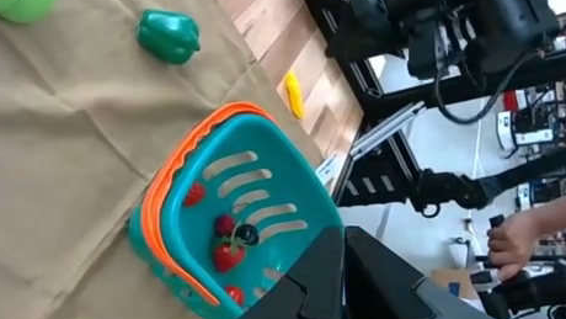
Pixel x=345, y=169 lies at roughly 66.1 centimeters from the camera.
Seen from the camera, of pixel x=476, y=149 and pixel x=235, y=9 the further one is pixel x=476, y=149.
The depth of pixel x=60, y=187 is 31.3 centimeters.
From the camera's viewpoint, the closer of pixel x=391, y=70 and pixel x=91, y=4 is pixel x=91, y=4.
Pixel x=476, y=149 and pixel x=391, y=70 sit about 423.1 centimeters from each other.
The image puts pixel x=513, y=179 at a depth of 73.1 centimeters.
